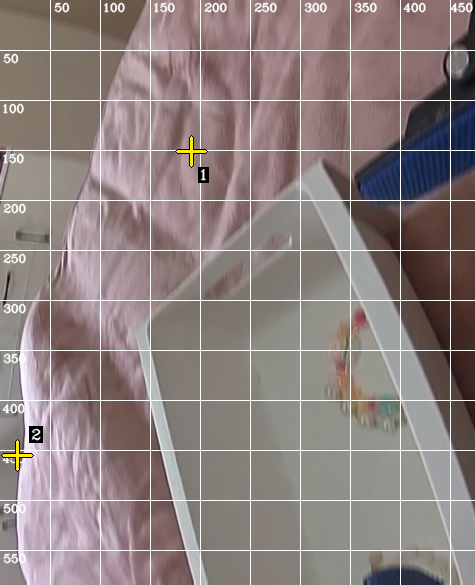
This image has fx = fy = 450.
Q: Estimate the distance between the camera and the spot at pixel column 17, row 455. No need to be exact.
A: 1.86 meters.
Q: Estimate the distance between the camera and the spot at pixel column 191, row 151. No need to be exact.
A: 0.50 meters.
